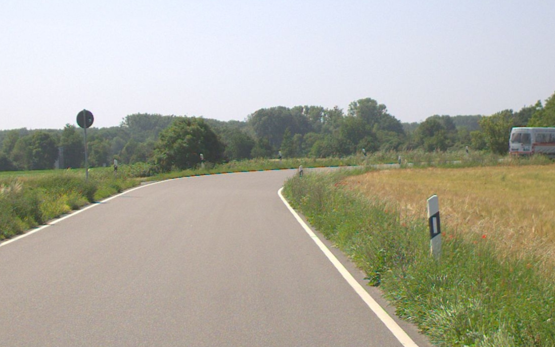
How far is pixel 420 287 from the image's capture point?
621 inches

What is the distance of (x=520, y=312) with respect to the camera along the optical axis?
12.9 meters

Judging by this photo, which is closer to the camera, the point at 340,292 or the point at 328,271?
the point at 340,292

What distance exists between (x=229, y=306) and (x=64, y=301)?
1777 millimetres

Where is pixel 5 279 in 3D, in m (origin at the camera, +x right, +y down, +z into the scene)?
(-3.33, 1.29, 21.16)

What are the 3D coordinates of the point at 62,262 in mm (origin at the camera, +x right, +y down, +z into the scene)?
(-3020, 1242, 24286)

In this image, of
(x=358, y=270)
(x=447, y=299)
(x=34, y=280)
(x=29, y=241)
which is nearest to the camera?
(x=447, y=299)

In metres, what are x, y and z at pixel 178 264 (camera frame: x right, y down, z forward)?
(-1.37, 1.25, 23.98)

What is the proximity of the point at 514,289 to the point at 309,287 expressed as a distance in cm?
461

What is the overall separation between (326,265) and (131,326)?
28.1 ft

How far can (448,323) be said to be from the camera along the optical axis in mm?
14210

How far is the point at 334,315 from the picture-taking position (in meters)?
16.5

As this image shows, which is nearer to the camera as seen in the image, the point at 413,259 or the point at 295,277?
the point at 413,259

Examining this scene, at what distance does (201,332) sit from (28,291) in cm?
518

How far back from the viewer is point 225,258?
25.0 metres

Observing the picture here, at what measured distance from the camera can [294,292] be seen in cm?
1936

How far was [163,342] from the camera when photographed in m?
14.1

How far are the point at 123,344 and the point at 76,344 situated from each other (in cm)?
41

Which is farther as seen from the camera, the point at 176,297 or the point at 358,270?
the point at 358,270

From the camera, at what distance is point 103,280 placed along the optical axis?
69.1 ft

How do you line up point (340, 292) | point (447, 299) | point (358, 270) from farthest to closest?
point (358, 270), point (340, 292), point (447, 299)

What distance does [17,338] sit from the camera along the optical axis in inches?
574

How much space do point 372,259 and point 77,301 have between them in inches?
267
